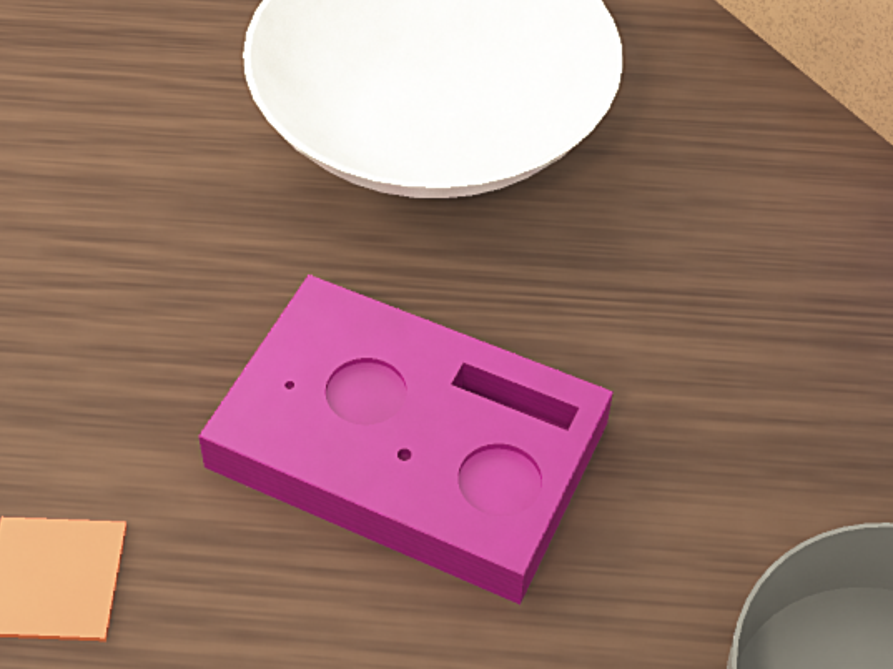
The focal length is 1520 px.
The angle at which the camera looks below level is 53 degrees.
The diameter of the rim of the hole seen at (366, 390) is 3 cm.
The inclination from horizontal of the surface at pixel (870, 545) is 87 degrees.
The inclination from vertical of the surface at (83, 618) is 90 degrees.
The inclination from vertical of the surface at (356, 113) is 87 degrees.
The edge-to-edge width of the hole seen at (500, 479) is 3 cm.
